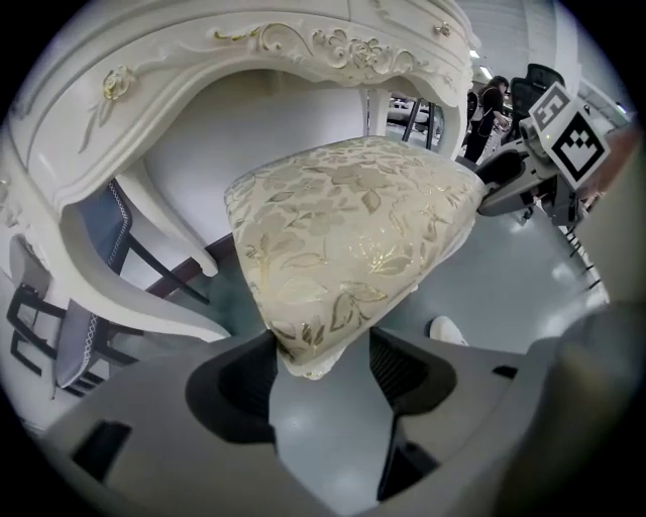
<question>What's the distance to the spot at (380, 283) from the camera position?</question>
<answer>0.088 m</answer>
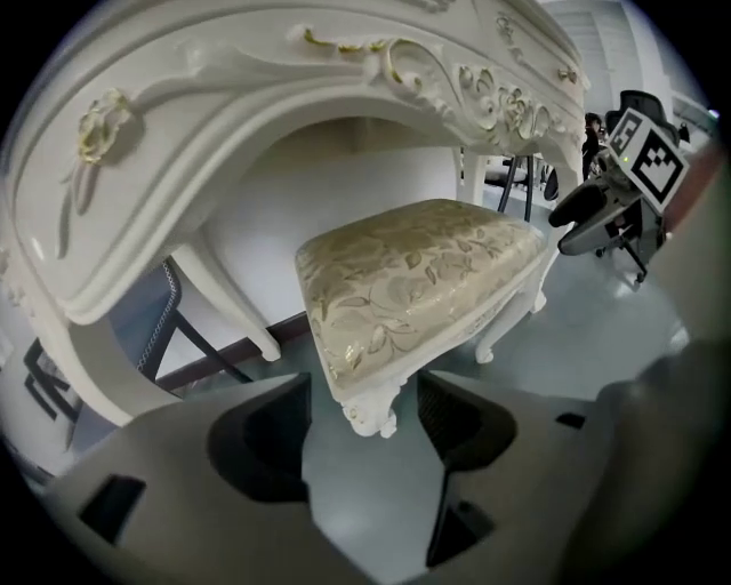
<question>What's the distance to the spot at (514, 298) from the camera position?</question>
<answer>0.246 m</answer>
